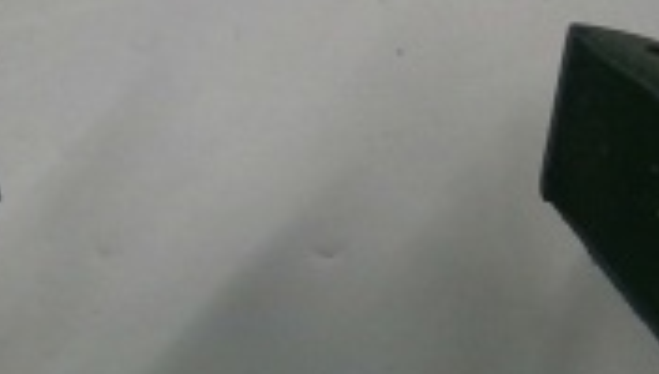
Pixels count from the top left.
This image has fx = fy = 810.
(1) How far is point [110, 151] from me, looking through this camera?
Solution: approx. 14 centimetres
(2) How distant is point [110, 151] from point [159, 372]?
Solution: approx. 4 centimetres
(3) So how far is point [151, 192] from point [395, 87]?
Solution: approx. 4 centimetres
